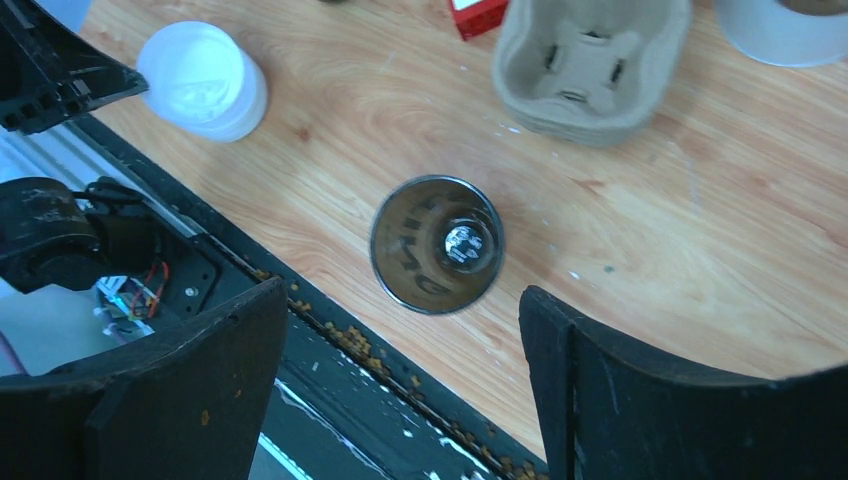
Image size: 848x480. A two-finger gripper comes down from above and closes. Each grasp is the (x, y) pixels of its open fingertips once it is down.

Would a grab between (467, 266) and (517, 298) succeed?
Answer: Yes

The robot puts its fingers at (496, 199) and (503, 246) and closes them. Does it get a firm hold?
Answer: No

